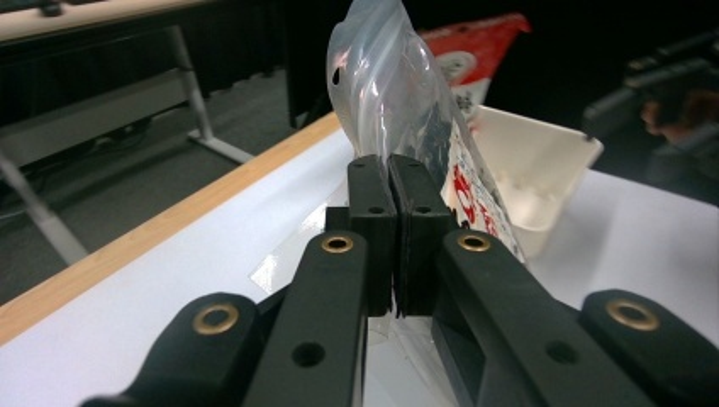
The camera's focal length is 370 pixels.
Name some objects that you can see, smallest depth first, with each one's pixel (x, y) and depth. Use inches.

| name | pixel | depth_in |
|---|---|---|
| red snack bag | [468, 55] | 14.4 |
| white plastic container | [536, 167] | 17.8 |

